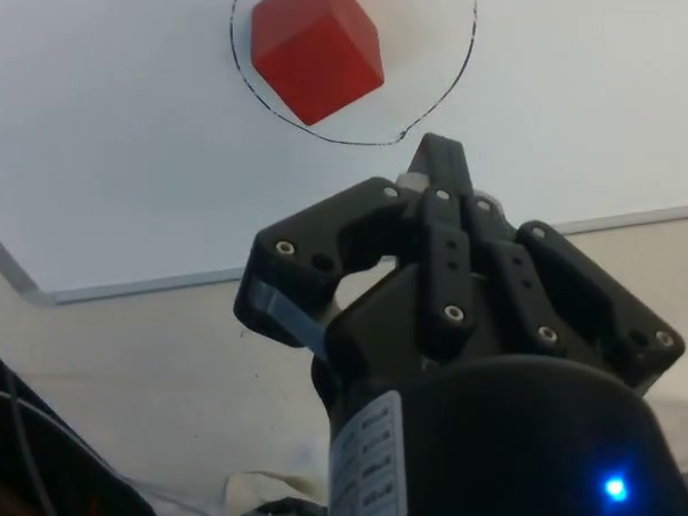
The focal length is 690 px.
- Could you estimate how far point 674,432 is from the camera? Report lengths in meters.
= 0.811
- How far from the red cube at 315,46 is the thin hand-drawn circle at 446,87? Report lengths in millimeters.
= 123
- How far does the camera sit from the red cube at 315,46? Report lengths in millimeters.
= 319
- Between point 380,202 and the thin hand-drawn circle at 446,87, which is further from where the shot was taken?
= thin hand-drawn circle at 446,87
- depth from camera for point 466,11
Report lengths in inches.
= 14.9
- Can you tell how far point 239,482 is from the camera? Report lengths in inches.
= 33.7
